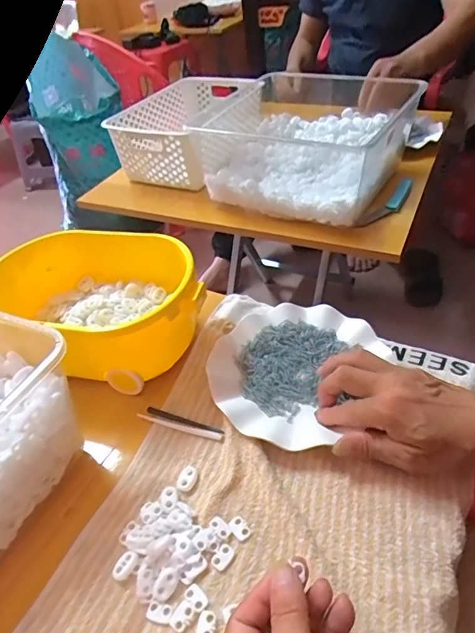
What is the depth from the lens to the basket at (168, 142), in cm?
89.5
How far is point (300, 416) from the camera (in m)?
0.45
